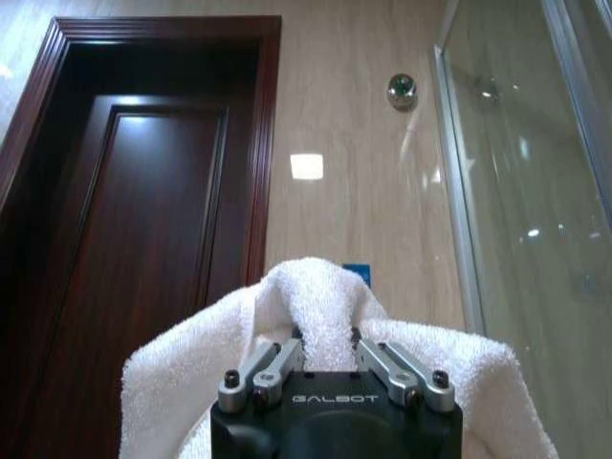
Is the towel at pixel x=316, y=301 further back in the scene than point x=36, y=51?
no
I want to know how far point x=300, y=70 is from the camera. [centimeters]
119 cm
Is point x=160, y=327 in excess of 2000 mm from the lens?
no
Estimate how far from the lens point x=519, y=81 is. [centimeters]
77 cm
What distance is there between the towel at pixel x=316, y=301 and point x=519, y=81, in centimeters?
83 cm
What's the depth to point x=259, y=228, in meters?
0.92 m
